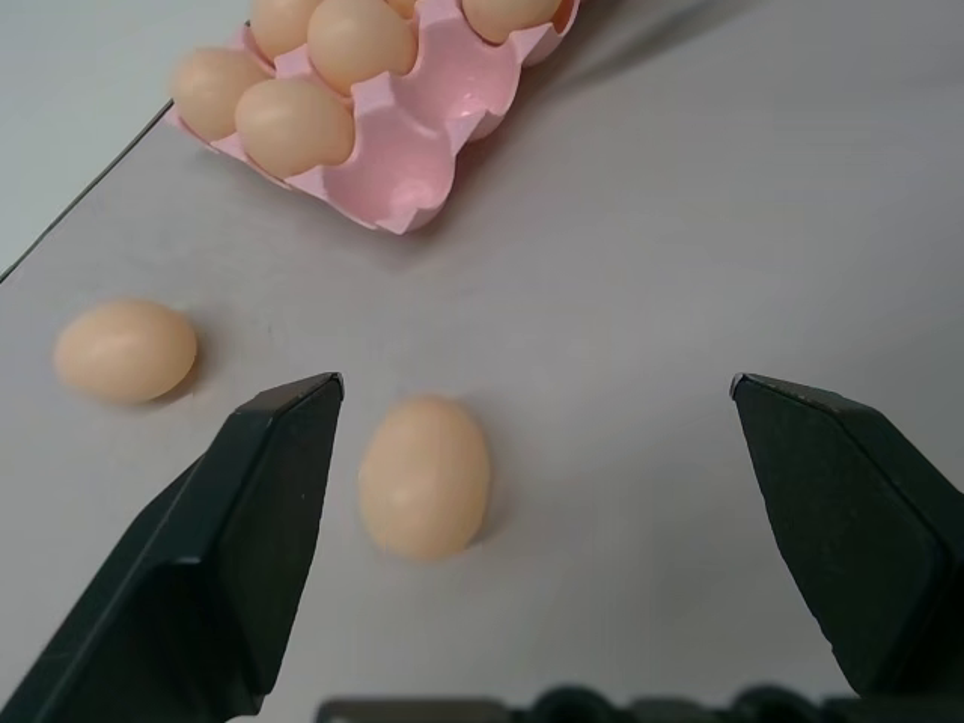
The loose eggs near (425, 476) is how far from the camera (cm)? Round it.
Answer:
16 cm
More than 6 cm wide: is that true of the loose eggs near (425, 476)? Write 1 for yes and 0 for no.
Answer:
0
